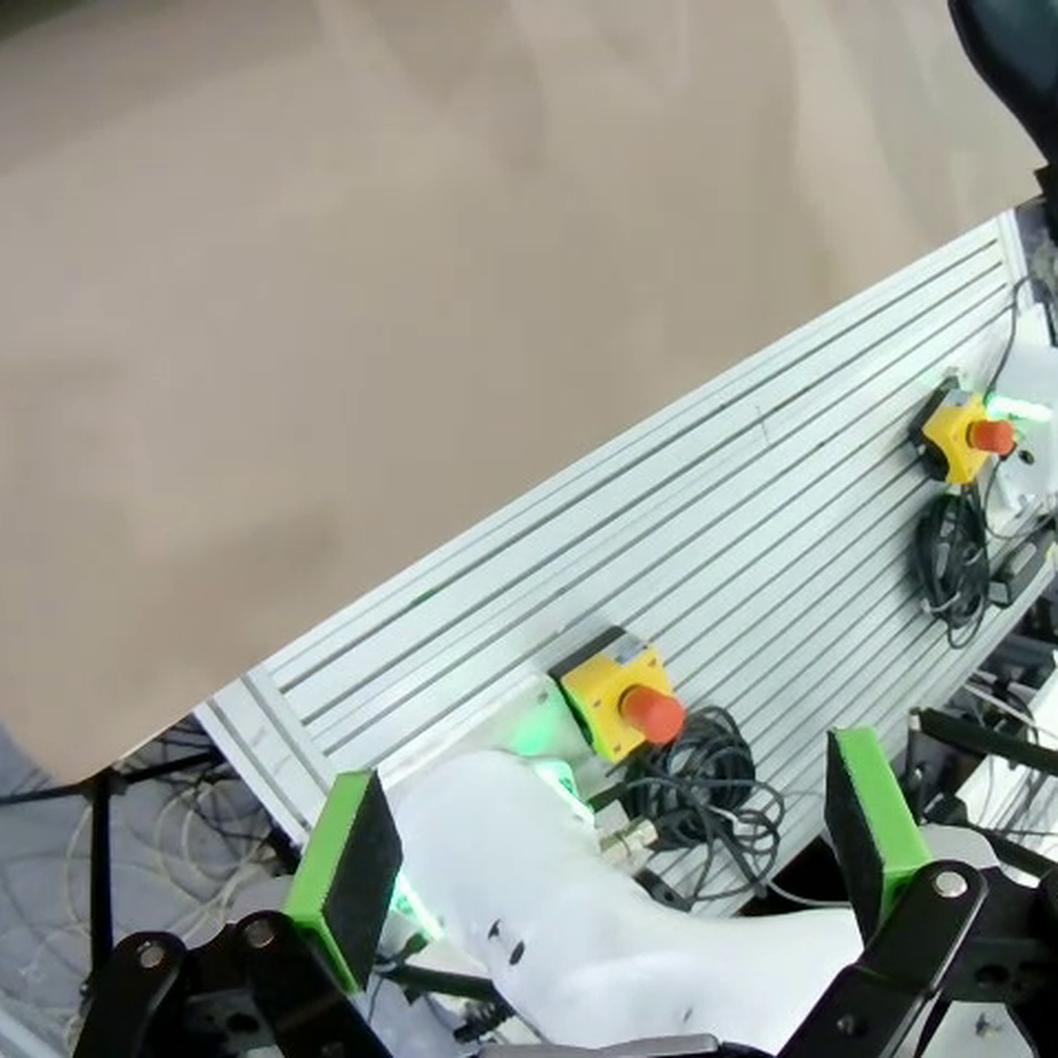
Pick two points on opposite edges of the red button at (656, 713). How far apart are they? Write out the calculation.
Real size: about 5.1 cm
Opposite edges: (628, 689), (678, 732)
Size in pixels = sqrt((678 - 628)^2 + (732 - 689)^2) = 66 px
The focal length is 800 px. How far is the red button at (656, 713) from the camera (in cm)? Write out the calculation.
Depth = focal length * real size / size in pixels = 800 * 5.1 / 66 = 61.8 cm
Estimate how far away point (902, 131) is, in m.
0.562
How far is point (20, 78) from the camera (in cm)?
25.3
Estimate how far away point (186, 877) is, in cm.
124.9
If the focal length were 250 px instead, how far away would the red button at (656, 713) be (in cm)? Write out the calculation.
Depth = focal length * real size / size in pixels = 250 * 5.1 / 66 = 19.3 cm
